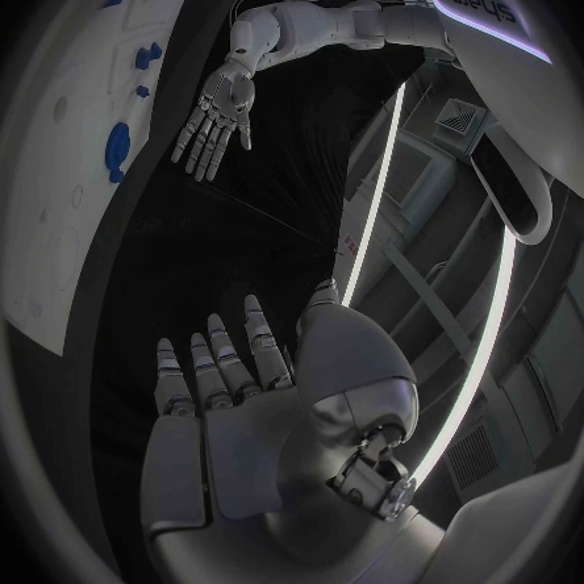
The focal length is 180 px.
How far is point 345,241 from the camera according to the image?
10.067 ft

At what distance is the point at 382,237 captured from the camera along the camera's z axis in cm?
221.7

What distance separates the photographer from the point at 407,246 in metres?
2.062

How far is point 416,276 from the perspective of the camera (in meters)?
1.858

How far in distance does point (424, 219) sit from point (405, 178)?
0.509 meters

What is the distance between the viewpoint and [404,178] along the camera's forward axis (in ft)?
6.294

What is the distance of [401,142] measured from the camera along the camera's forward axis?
1.924m

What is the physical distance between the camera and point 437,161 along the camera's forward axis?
154.2 centimetres

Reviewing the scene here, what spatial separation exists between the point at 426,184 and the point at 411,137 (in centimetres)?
70.3

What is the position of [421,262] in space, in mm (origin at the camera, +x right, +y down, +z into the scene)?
(1677, -296, 1919)

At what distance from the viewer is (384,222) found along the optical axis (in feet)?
7.151

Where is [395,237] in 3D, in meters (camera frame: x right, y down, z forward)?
(1.385, -0.580, 2.093)

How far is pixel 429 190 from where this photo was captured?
165.0cm

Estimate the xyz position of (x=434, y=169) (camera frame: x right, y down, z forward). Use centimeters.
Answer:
(179.6, -122.5, 157.9)
